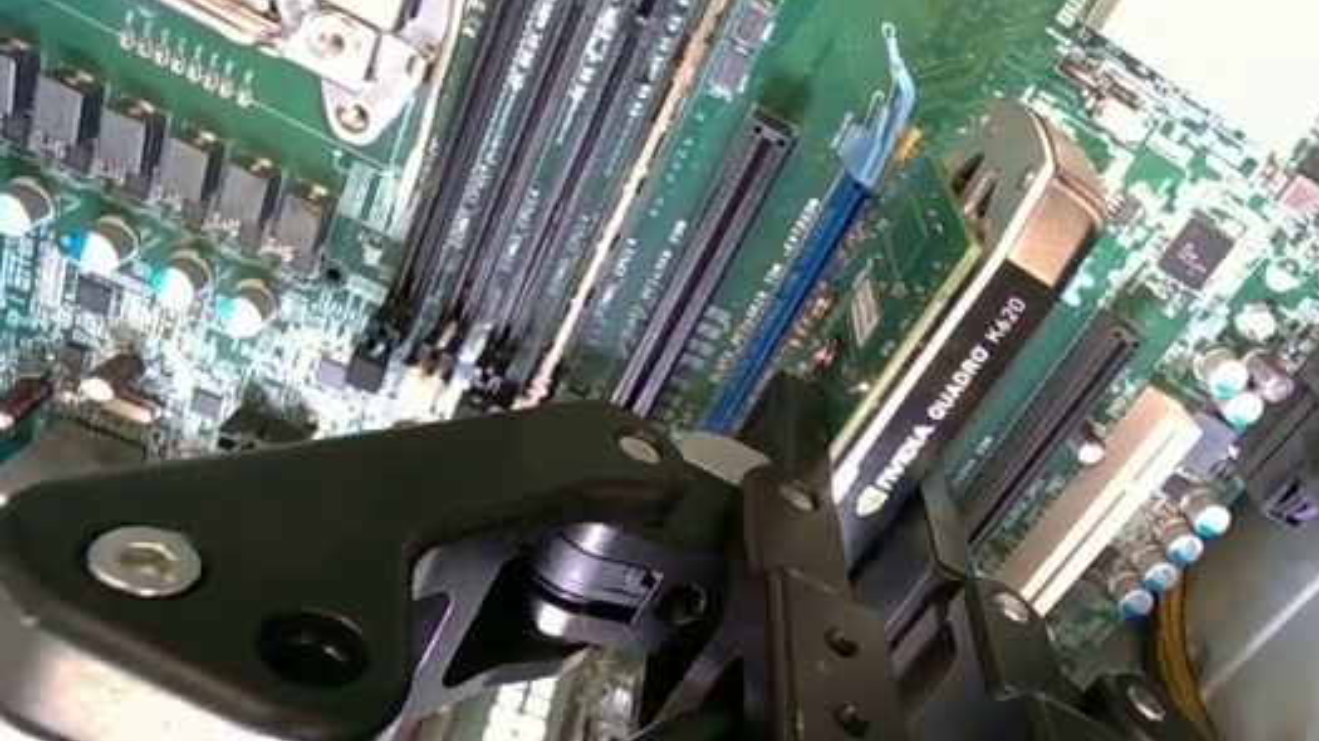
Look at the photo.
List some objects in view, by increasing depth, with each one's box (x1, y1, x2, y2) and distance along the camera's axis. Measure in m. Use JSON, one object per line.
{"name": "black RAM slot", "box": [613, 108, 796, 417], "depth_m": 0.180}
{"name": "cylindrical capacitor", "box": [73, 216, 141, 276], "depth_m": 0.182}
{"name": "cylindrical capacitor", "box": [153, 249, 214, 311], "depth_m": 0.185}
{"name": "cylindrical capacitor", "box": [216, 279, 279, 339], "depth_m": 0.190}
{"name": "cylindrical capacitor", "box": [78, 352, 143, 404], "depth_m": 0.197}
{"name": "black RAM slot", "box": [960, 311, 1143, 545], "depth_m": 0.203}
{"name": "cylindrical capacitor", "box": [1244, 349, 1296, 404], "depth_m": 0.205}
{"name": "cylindrical capacitor", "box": [1193, 347, 1249, 399], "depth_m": 0.206}
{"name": "cylindrical capacitor", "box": [1234, 304, 1279, 344], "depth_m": 0.206}
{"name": "cylindrical capacitor", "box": [1219, 389, 1266, 432], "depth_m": 0.211}
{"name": "cylindrical capacitor", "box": [1075, 425, 1108, 467], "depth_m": 0.213}
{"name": "cylindrical capacitor", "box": [1178, 487, 1231, 540], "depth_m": 0.224}
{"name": "cylindrical capacitor", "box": [1156, 517, 1206, 565], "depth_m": 0.228}
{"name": "cylindrical capacitor", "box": [1131, 545, 1181, 593], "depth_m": 0.232}
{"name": "cylindrical capacitor", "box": [1108, 568, 1156, 620], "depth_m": 0.236}

